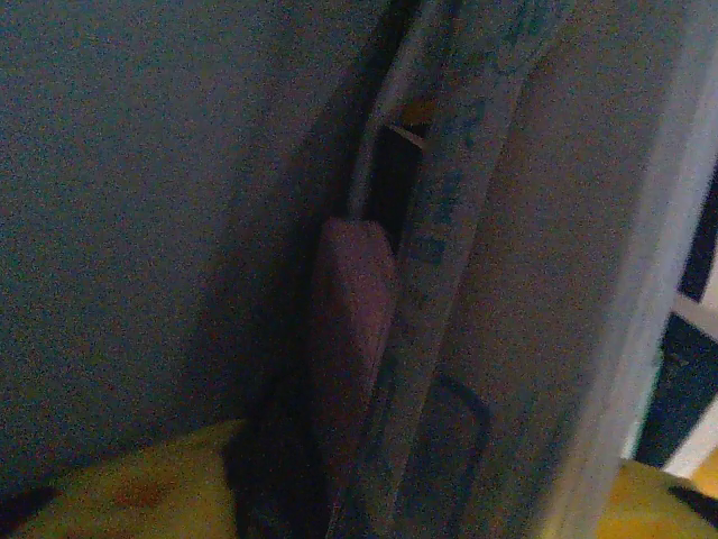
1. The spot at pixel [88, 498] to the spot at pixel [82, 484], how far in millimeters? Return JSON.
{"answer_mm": 4}
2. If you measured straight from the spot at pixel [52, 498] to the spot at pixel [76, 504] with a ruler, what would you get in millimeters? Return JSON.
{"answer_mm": 5}
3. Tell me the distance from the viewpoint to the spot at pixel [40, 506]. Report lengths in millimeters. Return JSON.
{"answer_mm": 61}
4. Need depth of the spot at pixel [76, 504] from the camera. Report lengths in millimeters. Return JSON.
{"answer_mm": 61}
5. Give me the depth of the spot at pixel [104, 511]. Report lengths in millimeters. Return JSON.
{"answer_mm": 60}
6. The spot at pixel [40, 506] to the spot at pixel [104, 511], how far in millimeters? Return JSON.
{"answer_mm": 9}
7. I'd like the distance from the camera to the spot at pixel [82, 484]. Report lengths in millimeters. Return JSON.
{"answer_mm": 66}
